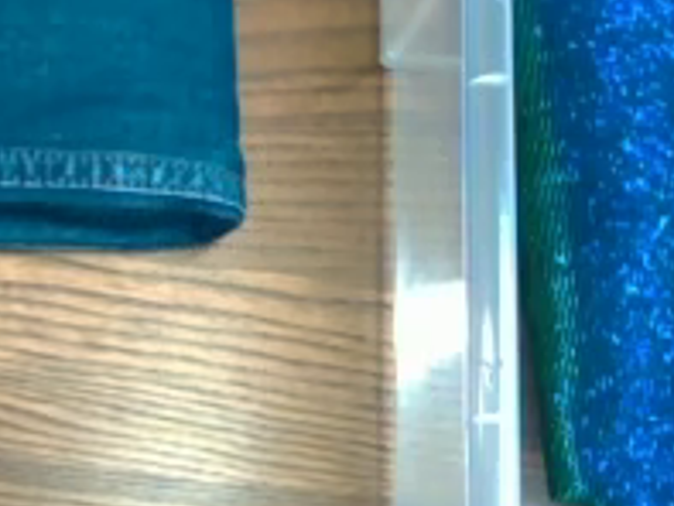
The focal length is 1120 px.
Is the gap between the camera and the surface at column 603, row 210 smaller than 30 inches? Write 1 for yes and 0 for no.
1

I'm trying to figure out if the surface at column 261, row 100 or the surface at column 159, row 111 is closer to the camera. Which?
The surface at column 159, row 111.

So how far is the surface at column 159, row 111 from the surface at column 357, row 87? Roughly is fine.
Roughly 4 inches.

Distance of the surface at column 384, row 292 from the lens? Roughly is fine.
Roughly 16 inches.

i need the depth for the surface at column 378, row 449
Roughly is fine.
Roughly 15 inches.

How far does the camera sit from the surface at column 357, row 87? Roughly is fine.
Roughly 16 inches.

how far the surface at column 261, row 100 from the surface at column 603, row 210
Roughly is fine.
Roughly 5 inches.

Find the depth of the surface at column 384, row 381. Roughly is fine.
Roughly 15 inches.

